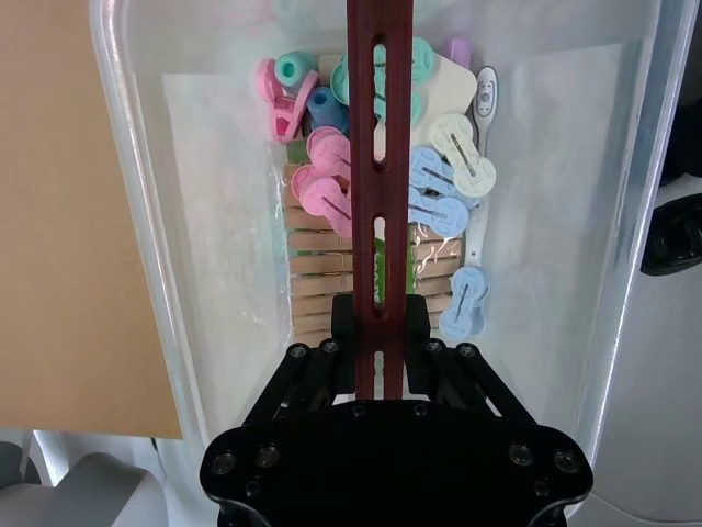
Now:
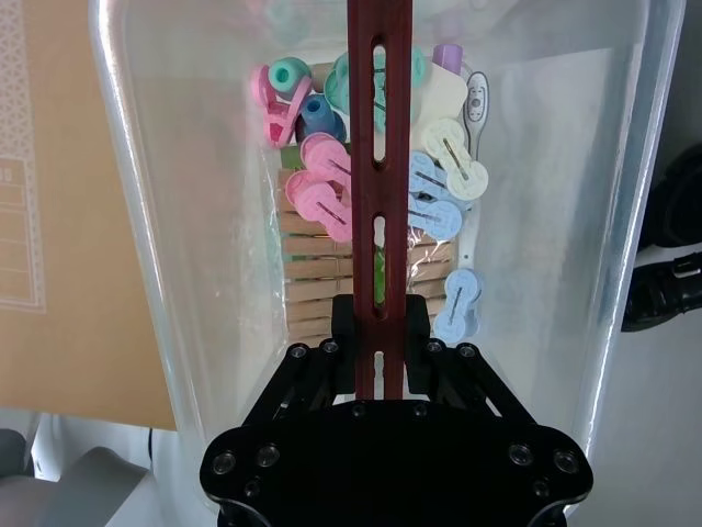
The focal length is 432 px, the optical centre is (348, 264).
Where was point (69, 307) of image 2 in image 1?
[24, 320]
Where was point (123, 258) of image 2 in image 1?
[71, 262]
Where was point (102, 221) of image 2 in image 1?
[38, 222]
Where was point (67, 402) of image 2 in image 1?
[46, 416]
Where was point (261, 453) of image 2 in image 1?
on the gripper
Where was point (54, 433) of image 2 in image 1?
[54, 432]
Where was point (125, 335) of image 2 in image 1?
[91, 345]
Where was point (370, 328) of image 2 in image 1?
moved
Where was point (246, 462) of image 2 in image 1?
on the gripper
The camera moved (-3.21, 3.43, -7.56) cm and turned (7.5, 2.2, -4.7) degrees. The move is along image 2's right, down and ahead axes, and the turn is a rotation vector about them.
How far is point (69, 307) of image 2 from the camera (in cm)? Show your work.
Same point in image 1: (24, 320)
Lens distortion: small
Corrected for the turn = (24, 320) rotated by (-7.5, -2.2, 4.7) degrees = (-17, 352)
Parallax in x = -17 - 69 = -86 px
Pixels from centre = -17 - 348 = -365 px
Depth = (focal length * move right - pixels from centre * move ahead) / parallax = (432 * (-3.21) - (-365) * (-7.56)) / (-86) = (-1386.72 - 2759.4) / (-86) = -4146.12 / (-86) = 48.2 cm
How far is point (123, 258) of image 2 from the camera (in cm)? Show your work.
Same point in image 1: (71, 262)
Lens distortion: small
Corrected for the turn = (71, 262) rotated by (-7.5, -2.2, 4.7) degrees = (44, 295)
Parallax in x = 44 - 123 = -79 px
Pixels from centre = 44 - 348 = -304 px
Depth = (focal length * move right - pixels from centre * move ahead) / parallax = (432 * (-3.21) - (-304) * (-7.56)) / (-79) = (-1386.72 - 2298.24) / (-79) = -3684.96 / (-79) = 46.6 cm
